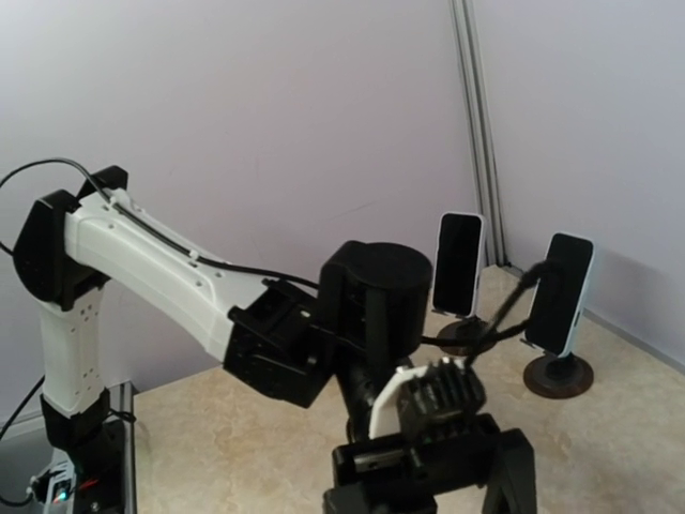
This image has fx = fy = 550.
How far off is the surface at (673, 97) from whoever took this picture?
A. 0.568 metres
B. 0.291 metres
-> A
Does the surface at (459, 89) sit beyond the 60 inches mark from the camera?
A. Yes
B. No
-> B
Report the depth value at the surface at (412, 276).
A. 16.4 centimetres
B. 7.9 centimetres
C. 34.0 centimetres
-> C
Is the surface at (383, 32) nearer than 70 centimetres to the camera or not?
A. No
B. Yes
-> A
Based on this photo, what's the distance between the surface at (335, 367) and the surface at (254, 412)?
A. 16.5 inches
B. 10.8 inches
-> A
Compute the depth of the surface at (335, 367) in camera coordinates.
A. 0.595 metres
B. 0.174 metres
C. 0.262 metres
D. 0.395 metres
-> D
